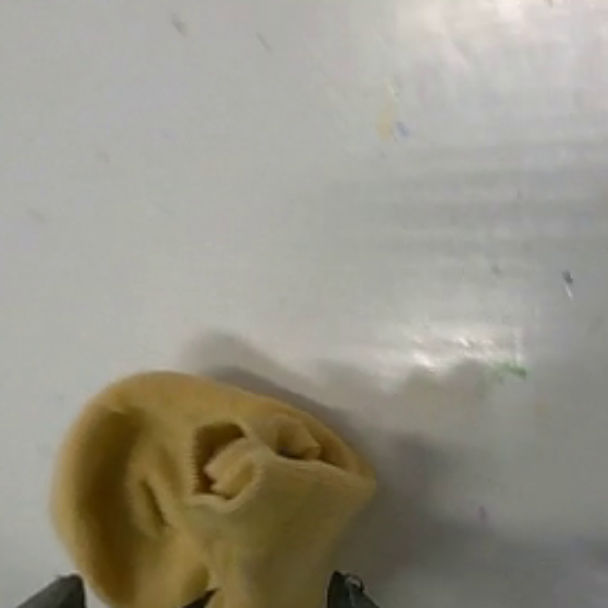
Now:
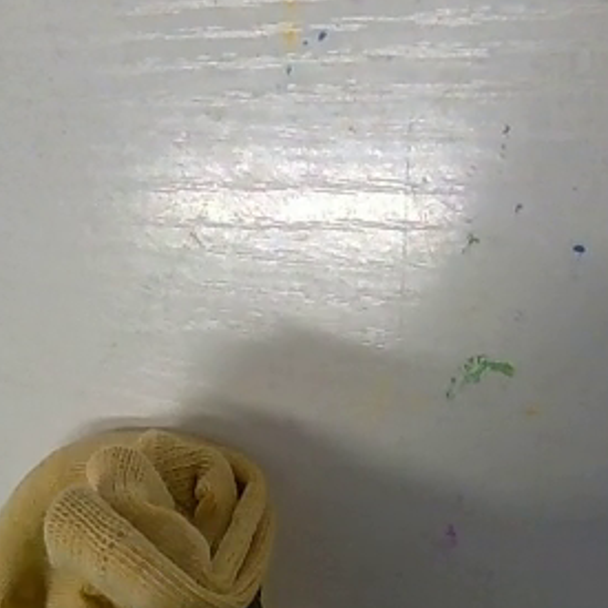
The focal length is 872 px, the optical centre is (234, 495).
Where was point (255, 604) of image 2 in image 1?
moved
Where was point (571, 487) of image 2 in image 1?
[570, 473]
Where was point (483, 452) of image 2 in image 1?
[505, 442]
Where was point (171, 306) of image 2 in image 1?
[295, 323]
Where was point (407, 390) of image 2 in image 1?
[452, 389]
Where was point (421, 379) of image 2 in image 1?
[461, 380]
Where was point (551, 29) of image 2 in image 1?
[544, 123]
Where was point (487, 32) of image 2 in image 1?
[504, 125]
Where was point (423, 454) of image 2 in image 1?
[463, 444]
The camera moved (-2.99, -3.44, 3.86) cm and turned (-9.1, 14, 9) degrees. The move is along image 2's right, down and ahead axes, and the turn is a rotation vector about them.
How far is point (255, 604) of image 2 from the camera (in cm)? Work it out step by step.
In image 1: it moved, so can't triangulate
Depth ≈ 13.2 cm
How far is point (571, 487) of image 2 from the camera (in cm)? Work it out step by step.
In image 1: (570, 473)
Lens distortion: small
With the camera's turn undone = (570, 473) rotated by (9.1, -14, -9) degrees = (329, 304)
Disparity in x = 329 - 571 = -242 px
Pixels from centre = 329 - 234 = 95 px
Depth = (focal length · move right - pixels from centre · move ahead) / disparity = (872 · (-2.99) - 95 · 3.86) / (-242) = (-2607.28 - 366.7) / (-242) = -2973.98 / (-242) = 12.3 cm
